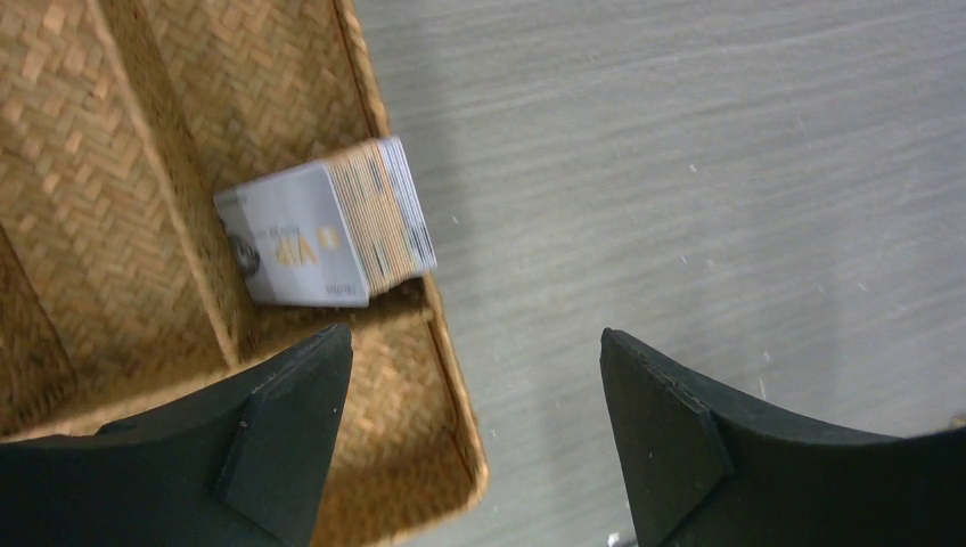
**Question:** Quick one: fingertip distance to the woven brown tray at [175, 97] (centimeters)?
**Answer:** 18.1 cm

